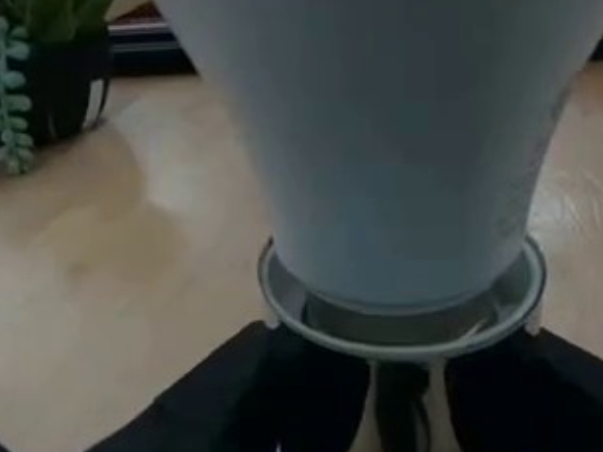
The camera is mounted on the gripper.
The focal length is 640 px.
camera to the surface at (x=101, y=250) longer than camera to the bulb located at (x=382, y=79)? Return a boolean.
true
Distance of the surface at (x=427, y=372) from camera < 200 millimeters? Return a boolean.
true
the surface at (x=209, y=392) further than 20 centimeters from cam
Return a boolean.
false
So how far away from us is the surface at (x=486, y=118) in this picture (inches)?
around 2.3 inches
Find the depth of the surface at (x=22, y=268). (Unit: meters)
around 0.255 meters
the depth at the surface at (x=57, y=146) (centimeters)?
around 36.7 centimeters
